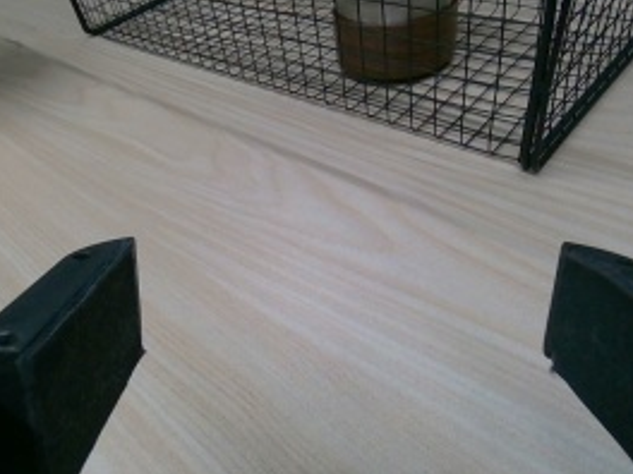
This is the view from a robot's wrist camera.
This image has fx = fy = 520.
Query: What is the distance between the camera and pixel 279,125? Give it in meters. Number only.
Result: 0.275
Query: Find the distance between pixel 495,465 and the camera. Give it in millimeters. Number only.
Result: 140
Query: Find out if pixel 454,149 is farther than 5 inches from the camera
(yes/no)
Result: yes
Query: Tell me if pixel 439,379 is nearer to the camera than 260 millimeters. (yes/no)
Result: yes
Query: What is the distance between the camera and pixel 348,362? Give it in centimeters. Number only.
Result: 16.8
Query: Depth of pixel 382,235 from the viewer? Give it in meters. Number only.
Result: 0.207
